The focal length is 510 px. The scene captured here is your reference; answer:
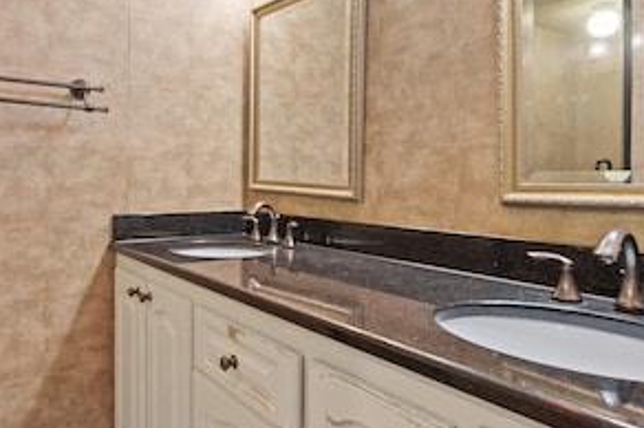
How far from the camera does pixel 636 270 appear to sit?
104cm

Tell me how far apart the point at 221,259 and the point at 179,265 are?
0.75 ft

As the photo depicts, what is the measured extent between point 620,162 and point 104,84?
1.56 metres

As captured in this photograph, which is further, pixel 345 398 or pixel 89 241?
pixel 89 241

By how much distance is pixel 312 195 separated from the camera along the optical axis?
1.84 metres

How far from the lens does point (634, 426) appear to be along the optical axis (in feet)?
1.90

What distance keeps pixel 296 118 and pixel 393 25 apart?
0.52 meters

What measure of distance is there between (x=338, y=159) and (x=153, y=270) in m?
0.71

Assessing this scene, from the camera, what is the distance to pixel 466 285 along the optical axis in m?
1.26

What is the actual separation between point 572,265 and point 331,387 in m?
0.57

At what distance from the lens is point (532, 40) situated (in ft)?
4.08

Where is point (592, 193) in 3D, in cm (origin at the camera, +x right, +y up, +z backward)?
(55, 5, -117)

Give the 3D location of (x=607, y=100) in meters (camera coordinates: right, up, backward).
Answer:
(0.58, 0.24, -1.14)

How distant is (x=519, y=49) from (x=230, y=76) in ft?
3.90

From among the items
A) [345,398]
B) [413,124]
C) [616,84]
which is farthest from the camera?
[413,124]

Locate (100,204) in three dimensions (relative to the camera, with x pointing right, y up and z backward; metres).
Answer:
(-0.81, 0.04, -1.77)

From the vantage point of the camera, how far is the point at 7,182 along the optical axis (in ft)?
5.16

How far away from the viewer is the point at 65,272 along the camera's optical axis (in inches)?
67.5

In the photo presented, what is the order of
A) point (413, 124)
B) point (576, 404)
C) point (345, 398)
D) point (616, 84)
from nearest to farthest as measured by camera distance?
point (576, 404)
point (345, 398)
point (616, 84)
point (413, 124)

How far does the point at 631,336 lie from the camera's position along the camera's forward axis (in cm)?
100

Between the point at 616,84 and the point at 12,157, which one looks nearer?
the point at 616,84

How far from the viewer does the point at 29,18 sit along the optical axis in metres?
1.56

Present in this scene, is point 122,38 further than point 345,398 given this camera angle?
Yes
